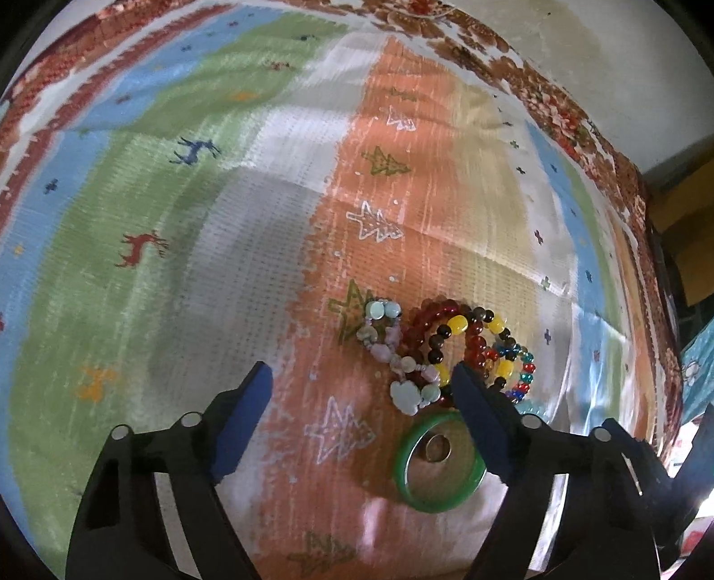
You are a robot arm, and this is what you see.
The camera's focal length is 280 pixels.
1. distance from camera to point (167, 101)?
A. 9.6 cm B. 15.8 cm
B. 15.8 cm
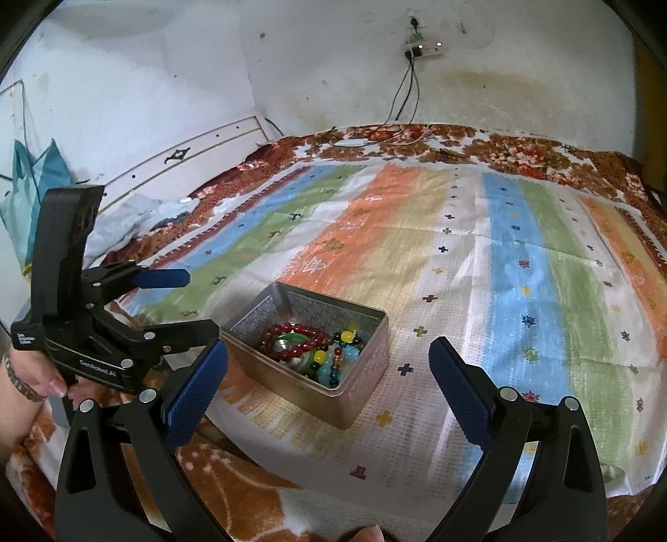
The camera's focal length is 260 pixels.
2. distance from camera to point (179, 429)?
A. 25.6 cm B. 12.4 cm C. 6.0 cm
C. 6.0 cm
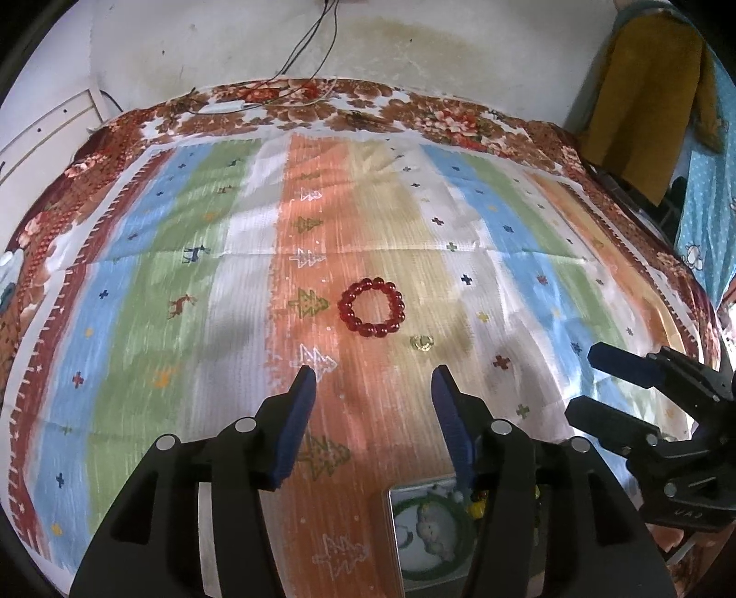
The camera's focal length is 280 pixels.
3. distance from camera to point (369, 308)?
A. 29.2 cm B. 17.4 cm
A. 29.2 cm
